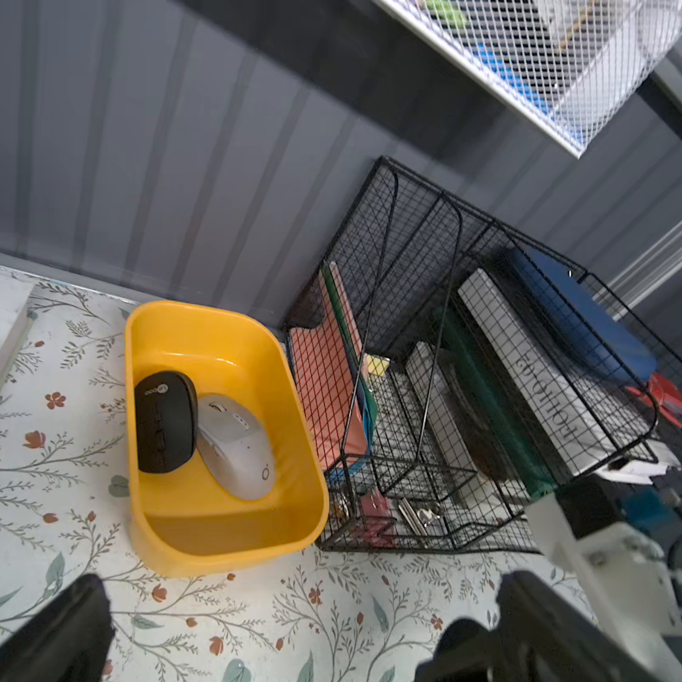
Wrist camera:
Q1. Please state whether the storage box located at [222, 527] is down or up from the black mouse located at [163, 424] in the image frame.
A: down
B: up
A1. A

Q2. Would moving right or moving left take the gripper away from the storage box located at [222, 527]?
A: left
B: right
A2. B

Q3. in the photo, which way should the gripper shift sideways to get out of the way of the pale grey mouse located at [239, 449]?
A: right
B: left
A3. A

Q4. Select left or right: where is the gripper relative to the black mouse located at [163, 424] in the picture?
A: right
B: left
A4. A

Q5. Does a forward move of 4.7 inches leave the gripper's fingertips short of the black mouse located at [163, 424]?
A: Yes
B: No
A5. A

